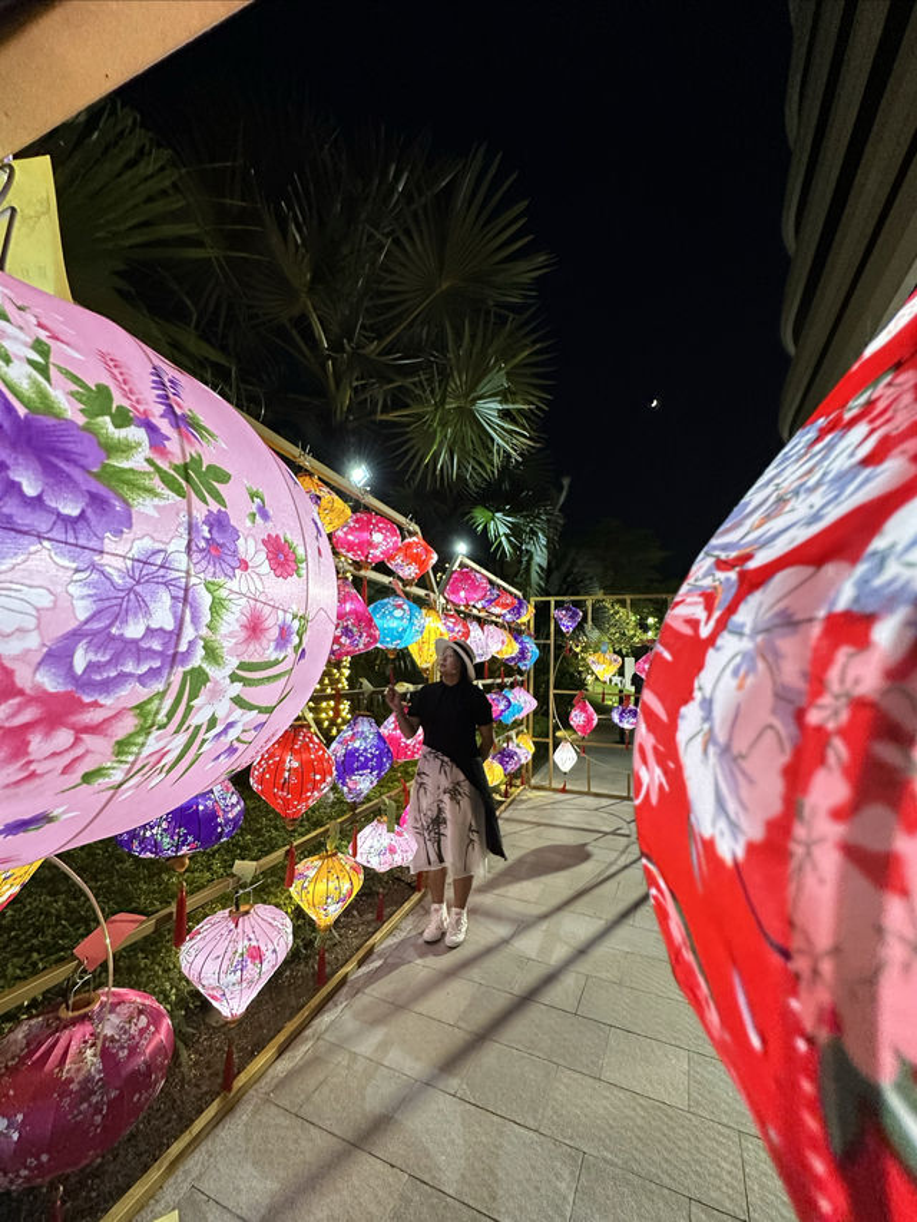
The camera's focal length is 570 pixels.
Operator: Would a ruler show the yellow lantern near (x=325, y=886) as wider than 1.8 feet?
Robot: No
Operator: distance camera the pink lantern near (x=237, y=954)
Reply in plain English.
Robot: I'd say 5 feet.
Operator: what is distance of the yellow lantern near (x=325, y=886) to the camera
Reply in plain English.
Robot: Close to 7 feet.
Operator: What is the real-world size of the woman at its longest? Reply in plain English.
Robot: Approximately 5 feet.
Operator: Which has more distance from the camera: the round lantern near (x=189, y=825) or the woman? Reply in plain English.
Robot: the woman
